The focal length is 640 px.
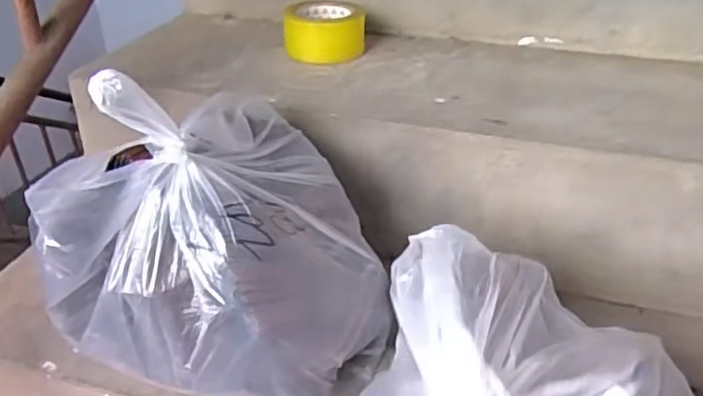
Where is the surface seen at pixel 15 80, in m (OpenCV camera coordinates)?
(-0.337, -0.117, 0.630)

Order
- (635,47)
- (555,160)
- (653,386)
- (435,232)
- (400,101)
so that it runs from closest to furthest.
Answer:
1. (653,386)
2. (435,232)
3. (555,160)
4. (400,101)
5. (635,47)

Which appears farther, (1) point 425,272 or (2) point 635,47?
(2) point 635,47

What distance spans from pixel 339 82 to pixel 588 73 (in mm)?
310

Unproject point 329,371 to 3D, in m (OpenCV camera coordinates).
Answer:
(-0.019, 0.147, 0.541)

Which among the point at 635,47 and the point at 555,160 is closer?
the point at 555,160

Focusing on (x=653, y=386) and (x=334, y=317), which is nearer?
(x=653, y=386)

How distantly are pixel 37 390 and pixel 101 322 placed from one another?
0.163 m

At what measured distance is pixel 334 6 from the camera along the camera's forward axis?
86.5 cm

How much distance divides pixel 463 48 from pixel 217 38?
347 mm

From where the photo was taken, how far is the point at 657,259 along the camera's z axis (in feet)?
2.131

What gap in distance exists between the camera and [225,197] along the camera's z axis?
47.5 centimetres

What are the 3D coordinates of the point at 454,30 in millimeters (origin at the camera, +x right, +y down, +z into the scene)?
(145, -237, 900)

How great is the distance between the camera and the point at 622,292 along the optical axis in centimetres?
69.1

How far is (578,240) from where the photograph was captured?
67.8cm

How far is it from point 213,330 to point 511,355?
216 mm

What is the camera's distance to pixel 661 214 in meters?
0.626

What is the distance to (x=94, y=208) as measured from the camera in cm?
47.1

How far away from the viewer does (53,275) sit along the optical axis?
49.7 centimetres

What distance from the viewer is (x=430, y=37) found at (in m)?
0.919

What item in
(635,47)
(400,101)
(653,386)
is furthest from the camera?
(635,47)

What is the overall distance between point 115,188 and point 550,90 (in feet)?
1.655

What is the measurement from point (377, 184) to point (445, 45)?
11.18 inches
